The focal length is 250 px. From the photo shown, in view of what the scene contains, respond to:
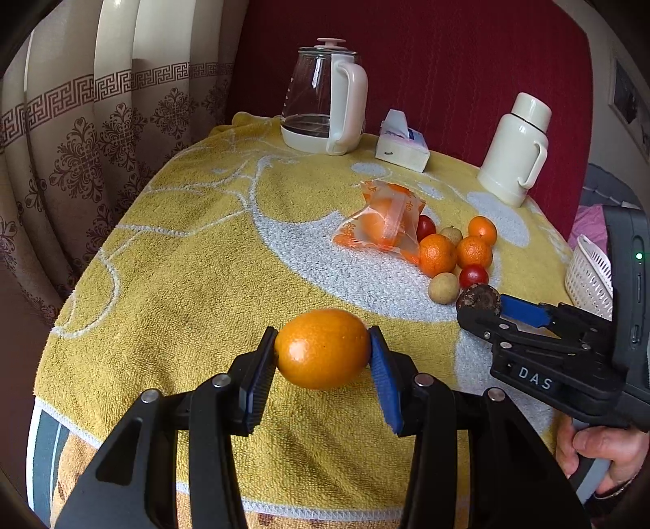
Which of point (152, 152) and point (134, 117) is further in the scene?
point (152, 152)

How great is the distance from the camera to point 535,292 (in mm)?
224

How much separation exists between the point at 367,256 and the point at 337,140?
0.22 m

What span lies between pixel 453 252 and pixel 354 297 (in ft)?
0.32

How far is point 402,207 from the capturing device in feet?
0.69

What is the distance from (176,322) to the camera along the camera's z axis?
0.470 ft

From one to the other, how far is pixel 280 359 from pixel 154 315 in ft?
0.34

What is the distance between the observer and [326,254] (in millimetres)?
217

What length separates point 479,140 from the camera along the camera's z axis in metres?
0.76

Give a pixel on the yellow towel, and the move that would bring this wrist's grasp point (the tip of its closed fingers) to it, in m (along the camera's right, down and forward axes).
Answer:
[183, 261], offset (-0.115, -0.041, 0.053)

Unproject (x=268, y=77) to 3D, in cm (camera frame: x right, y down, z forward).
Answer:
(-21.2, -74.7, 75.4)

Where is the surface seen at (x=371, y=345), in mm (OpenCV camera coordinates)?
(22, 35, 108)

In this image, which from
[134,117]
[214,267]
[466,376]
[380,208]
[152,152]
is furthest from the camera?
[152,152]

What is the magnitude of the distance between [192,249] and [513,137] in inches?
21.96

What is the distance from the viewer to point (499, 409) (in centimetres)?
5.5

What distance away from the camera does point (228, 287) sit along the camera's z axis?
17.9 centimetres

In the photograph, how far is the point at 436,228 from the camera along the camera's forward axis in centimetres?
27.8

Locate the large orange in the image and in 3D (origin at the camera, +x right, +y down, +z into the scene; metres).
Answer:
[323, 348], at (0.000, 0.032, 0.098)

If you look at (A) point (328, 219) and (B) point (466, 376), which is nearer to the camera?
(B) point (466, 376)
